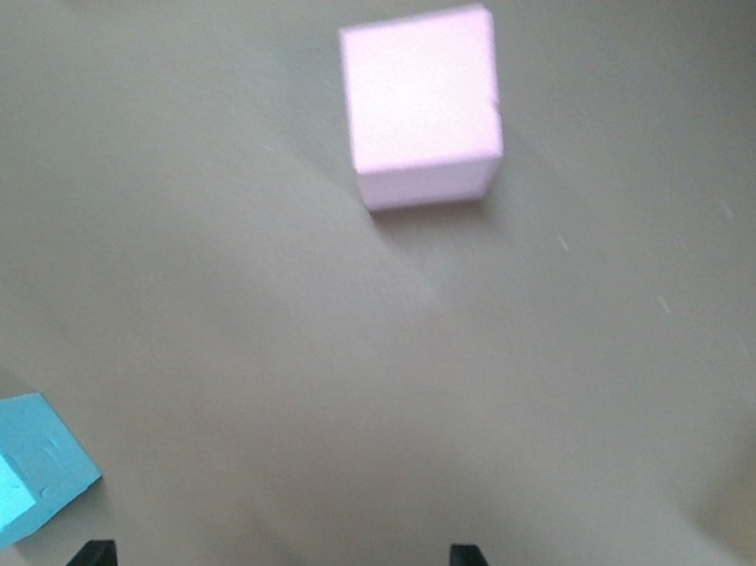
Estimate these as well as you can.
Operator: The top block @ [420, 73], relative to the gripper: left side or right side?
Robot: right
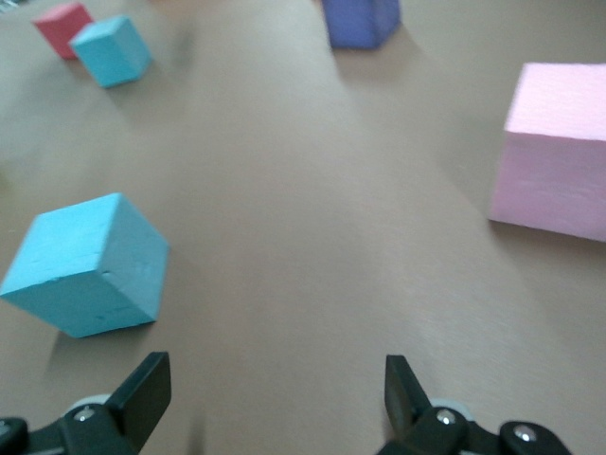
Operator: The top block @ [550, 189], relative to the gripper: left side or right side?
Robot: right
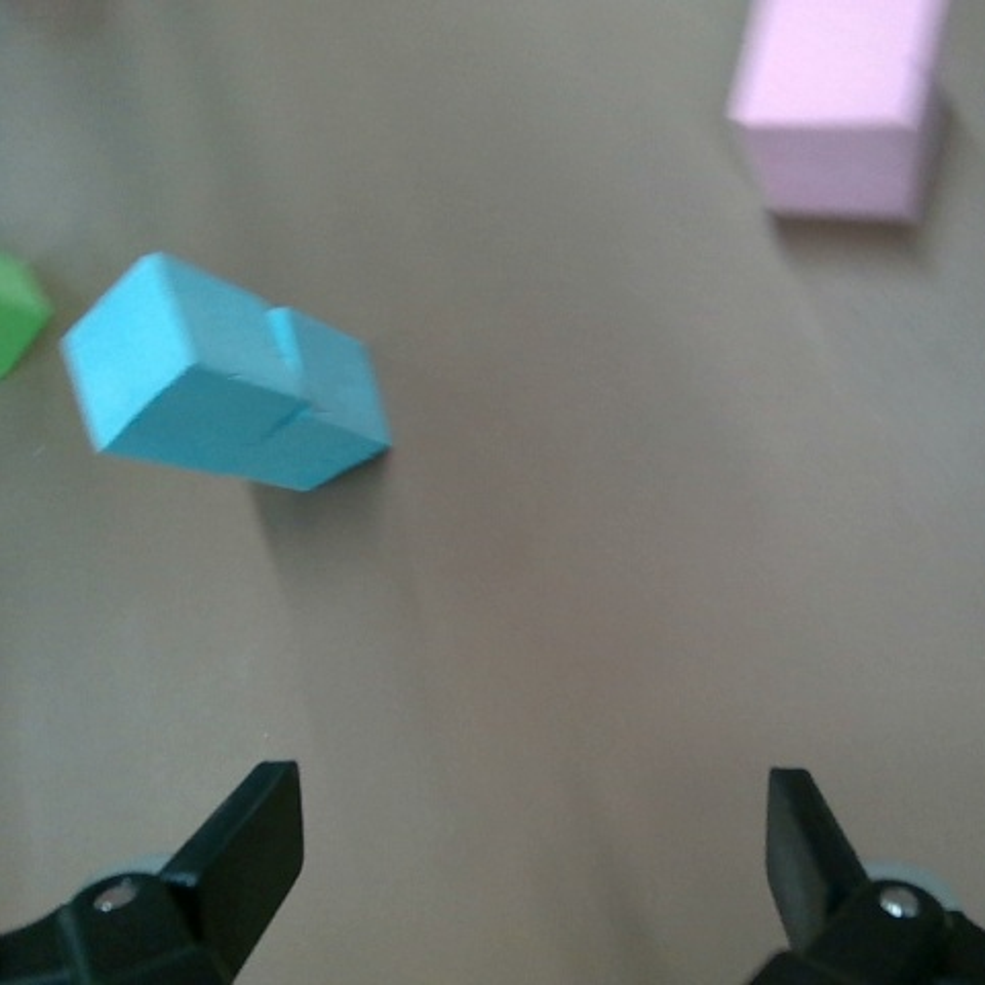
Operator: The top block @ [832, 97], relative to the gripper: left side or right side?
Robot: right
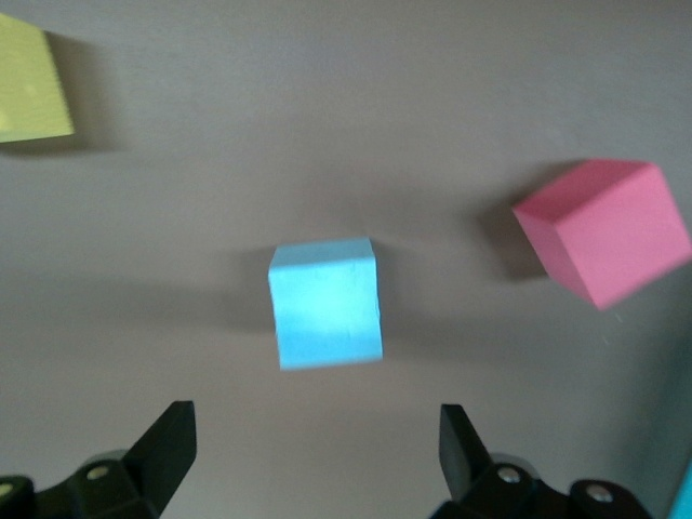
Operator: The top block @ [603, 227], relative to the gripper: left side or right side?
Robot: right
